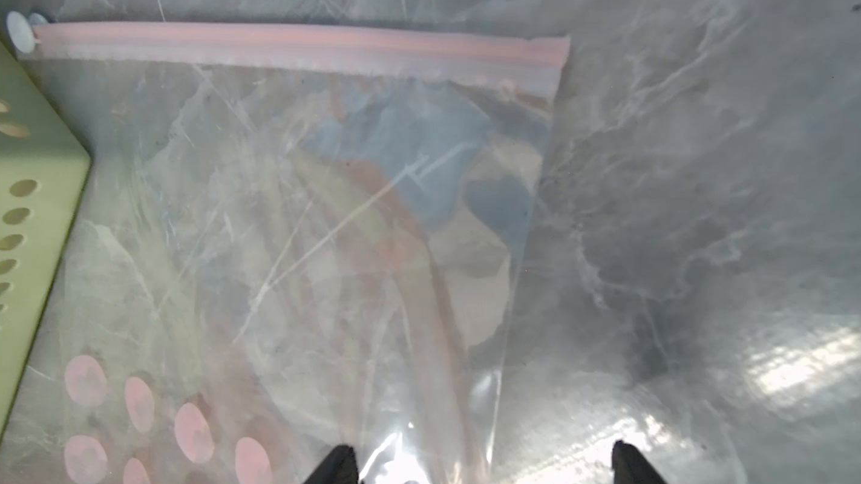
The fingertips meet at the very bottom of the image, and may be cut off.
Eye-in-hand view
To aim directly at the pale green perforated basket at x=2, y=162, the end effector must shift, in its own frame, up.
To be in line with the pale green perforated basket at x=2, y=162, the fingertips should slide 18.8 centimeters to the left.
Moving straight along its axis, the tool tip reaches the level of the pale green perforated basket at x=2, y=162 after 8.9 centimeters.
